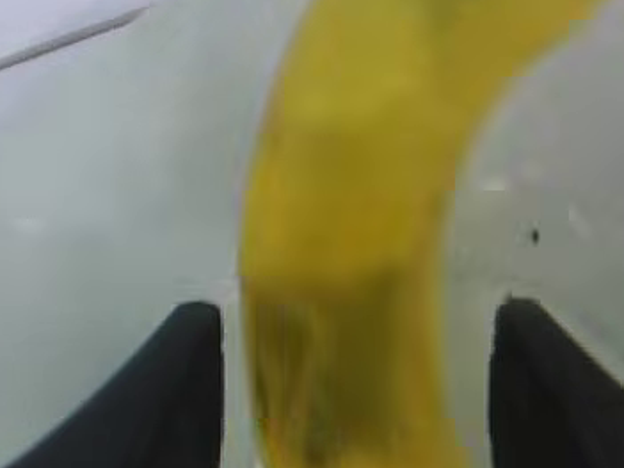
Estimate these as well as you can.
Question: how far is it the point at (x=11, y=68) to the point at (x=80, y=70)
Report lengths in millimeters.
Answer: 22 millimeters

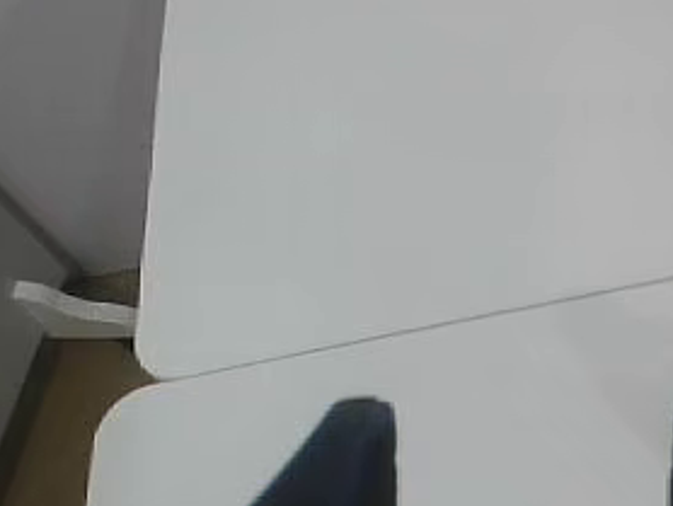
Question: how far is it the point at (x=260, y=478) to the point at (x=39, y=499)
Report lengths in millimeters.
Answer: 937 millimeters

